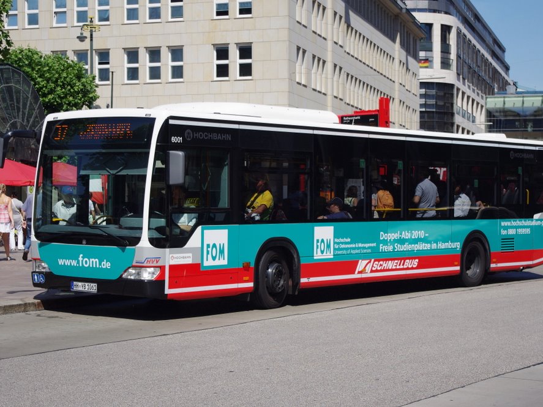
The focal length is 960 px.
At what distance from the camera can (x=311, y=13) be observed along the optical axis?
55978 mm

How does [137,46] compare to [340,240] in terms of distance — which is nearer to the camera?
[340,240]

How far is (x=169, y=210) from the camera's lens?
1212 cm

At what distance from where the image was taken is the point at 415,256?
1643 centimetres

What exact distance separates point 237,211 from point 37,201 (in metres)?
2.71

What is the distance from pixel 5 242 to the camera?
2134 centimetres

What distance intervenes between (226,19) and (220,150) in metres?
41.9

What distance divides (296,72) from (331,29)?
6977 millimetres

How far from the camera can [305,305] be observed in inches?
578

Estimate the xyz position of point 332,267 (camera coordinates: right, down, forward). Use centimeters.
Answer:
(95, 98, 1480)

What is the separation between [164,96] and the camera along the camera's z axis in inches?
2161

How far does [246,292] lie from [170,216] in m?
1.85

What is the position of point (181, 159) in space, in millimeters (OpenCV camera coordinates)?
(-1112, -545, 11848)

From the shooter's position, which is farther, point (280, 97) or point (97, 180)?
point (280, 97)

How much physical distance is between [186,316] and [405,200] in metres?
4.87

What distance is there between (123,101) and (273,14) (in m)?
10.4

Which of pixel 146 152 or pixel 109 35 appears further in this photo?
pixel 109 35

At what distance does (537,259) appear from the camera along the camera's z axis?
19444 mm

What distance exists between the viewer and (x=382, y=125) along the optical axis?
28982 mm

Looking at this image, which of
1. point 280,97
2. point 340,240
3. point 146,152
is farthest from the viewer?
point 280,97

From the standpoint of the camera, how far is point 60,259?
502 inches

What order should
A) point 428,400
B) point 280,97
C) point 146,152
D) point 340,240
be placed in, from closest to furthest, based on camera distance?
point 428,400, point 146,152, point 340,240, point 280,97

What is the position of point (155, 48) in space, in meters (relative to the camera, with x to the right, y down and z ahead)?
(-6.74, -9.01, 55.61)
